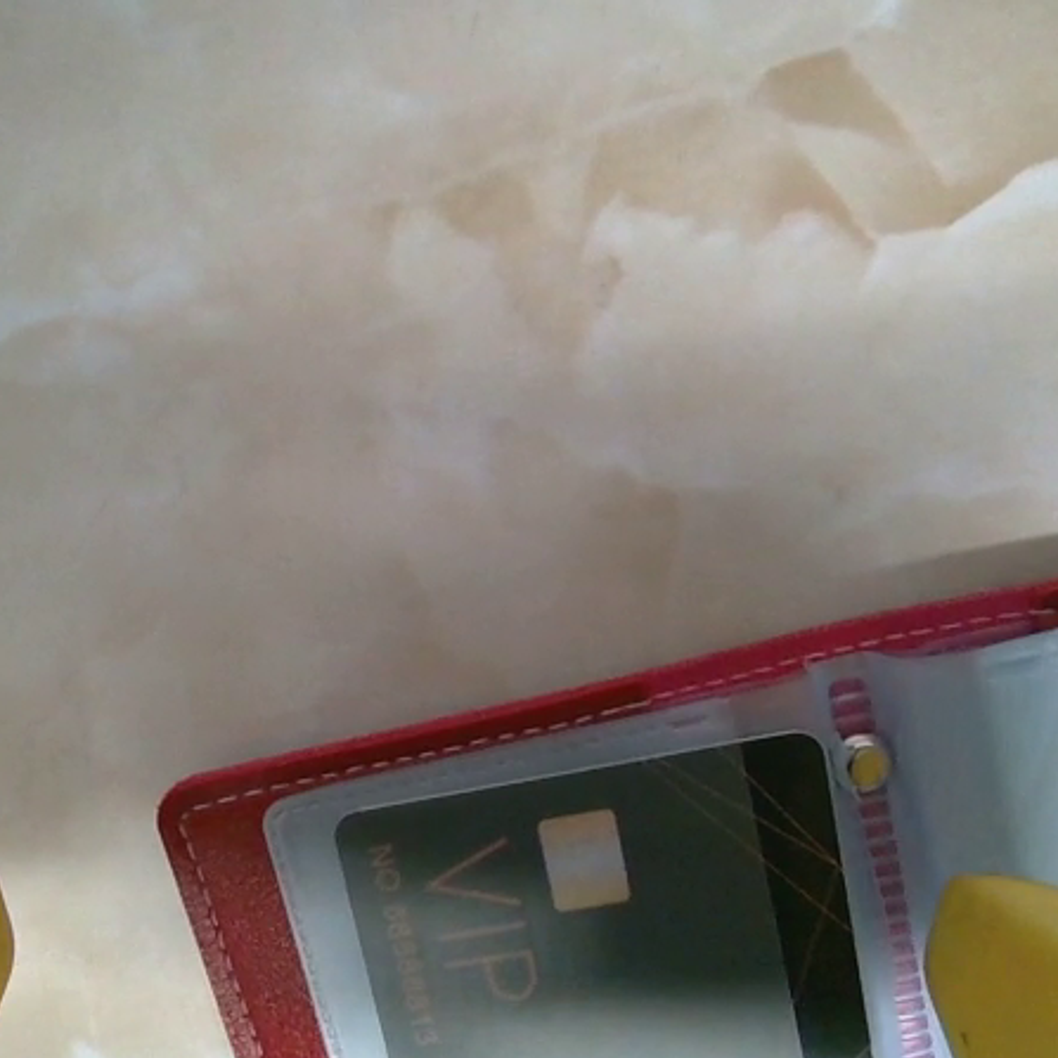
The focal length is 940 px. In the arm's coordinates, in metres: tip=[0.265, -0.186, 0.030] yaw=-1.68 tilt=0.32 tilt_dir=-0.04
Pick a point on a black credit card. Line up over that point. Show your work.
Black credit card: pixel (609, 947)
Where the gripper would land: (470, 857)
Gap right in the picture: about 0.016 m
Gap up in the picture: about -0.010 m
Picture right, in the arm's axes = (cos(yaw), sin(yaw)) = (cos(-1.68), sin(-1.68)) = (-0.109, -0.994)
Picture up, in the arm's axes = (-sin(yaw), cos(yaw)) = (0.994, -0.109)
Move = gap right * picture right + gap up * picture up = 0.016 * (-0.109, -0.994) + (-0.010) * (0.994, -0.109) = (-0.012, -0.015) m
Goal = tip + move = (0.265, -0.186) + (-0.012, -0.015) = (0.253, -0.201) m
Distance to move = sqrt((-0.012)^2 + (-0.015)^2) = 0.019 m
Lined up to begin with (within 0.02 m)? 0.019 < 0.02, so yes
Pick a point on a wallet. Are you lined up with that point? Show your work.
Wallet: pixel (626, 905)
Where the gripper would land: (470, 857)
Gap right in the picture: about 0.018 m
Gap up in the picture: about -0.005 m
Picture right, in the arm's axes = (cos(yaw), sin(yaw)) = (cos(-1.68), sin(-1.68)) = (-0.109, -0.994)
Picture up, in the arm's axes = (-sin(yaw), cos(yaw)) = (0.994, -0.109)
Move = gap right * picture right + gap up * picture up = 0.018 * (-0.109, -0.994) + (-0.005) * (0.994, -0.109) = (-0.007, -0.017) m
Goal = tip + move = (0.265, -0.186) + (-0.007, -0.017) = (0.258, -0.203) m
Distance to move = sqrt((-0.007)^2 + (-0.017)^2) = 0.018 m
Lined up (within 0.02 m)? 0.018 < 0.02, so yes
